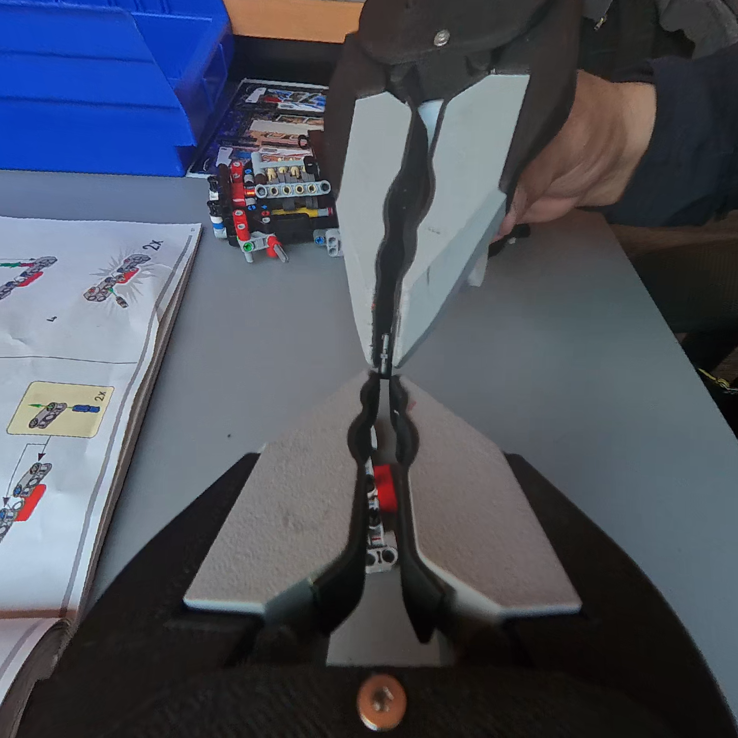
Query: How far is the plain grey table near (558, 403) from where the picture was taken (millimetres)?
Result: 224 millimetres
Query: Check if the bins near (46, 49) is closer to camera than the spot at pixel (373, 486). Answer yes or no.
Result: no
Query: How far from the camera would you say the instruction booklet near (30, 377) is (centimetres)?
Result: 21.1 centimetres
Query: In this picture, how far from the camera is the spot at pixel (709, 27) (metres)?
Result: 0.805 metres
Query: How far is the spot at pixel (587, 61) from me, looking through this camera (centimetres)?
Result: 81.2 centimetres
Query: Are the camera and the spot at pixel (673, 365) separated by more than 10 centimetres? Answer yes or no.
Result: yes
